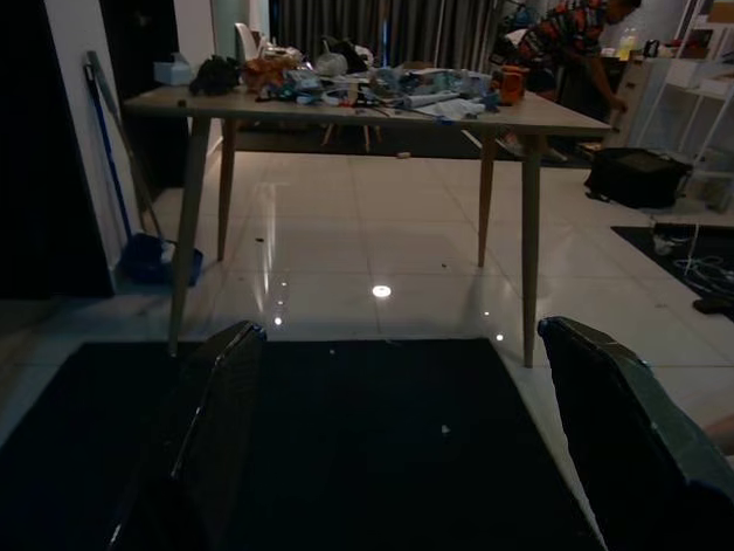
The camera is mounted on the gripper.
Input: the camera and the cluttered table at pixel (343, 112) less than 58 cm apart?
Output: no
Input: Please tell me the depth of pixel (174, 291) as seen from the camera. Roughly is fine.
Output: 129 cm
Input: Distance of pixel (99, 73) from the lens? Roughly is fine.
Output: 146 cm
Input: depth check: pixel (189, 200) vs pixel (690, 447), which is farther
Output: pixel (189, 200)
Input: Quick one: pixel (634, 403) nearer the lens than pixel (0, 415)?
Output: yes
Input: Along the viewing direction, how far away is pixel (220, 322)? Roughly is fine.
Output: 149 cm
